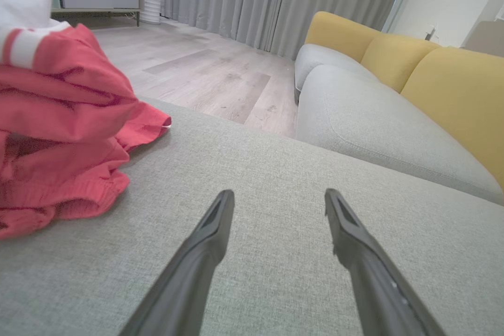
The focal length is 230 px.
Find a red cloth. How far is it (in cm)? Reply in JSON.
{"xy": [65, 118], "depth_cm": 14.0}
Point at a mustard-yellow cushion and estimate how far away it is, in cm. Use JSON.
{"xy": [500, 101], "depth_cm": 75.5}
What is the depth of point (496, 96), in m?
0.78
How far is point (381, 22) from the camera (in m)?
2.96
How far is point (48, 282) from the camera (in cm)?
12.7
